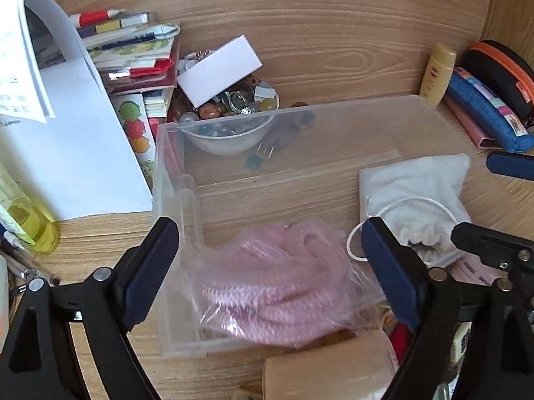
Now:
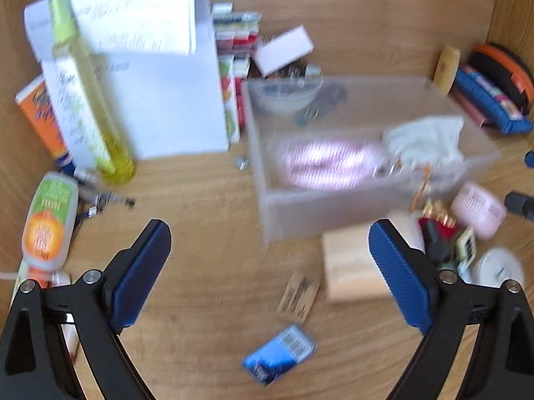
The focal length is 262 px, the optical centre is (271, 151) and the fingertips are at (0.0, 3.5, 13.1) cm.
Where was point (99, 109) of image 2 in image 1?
[0, 174]
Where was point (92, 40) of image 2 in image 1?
out of view
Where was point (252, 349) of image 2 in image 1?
out of view
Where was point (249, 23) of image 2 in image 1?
[162, 42]
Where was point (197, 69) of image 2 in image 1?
[92, 121]
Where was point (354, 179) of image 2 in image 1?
[299, 329]
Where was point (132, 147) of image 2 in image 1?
[50, 210]
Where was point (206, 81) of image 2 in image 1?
[107, 134]
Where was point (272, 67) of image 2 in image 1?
[204, 98]
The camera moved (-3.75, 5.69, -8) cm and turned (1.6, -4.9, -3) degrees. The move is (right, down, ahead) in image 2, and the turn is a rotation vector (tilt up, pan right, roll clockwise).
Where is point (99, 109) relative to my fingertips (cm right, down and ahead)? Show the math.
Match in image 1: (0, 174)
Lens distortion: too large to triangulate
Estimated depth ≈ 21.9 cm
Right of the camera ≈ -17.2 cm
Down from the camera ≈ -4.3 cm
From the fingertips = (right, down, depth) - fingertips = (-17.2, -4.3, 21.9) - (0.0, 3.5, 13.1) = (-17.2, -7.8, 8.8) cm
Between the fingers? no
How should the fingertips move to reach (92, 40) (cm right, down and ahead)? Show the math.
Match in image 1: out of view, so can't triangulate
Estimated depth ≈ 18.1 cm
Right of the camera ≈ -16.2 cm
Down from the camera ≈ -10.1 cm
From the fingertips = (right, down, depth) - fingertips = (-16.2, -10.1, 18.1) - (0.0, 3.5, 13.1) = (-16.2, -13.6, 5.0) cm
Between the fingers? no
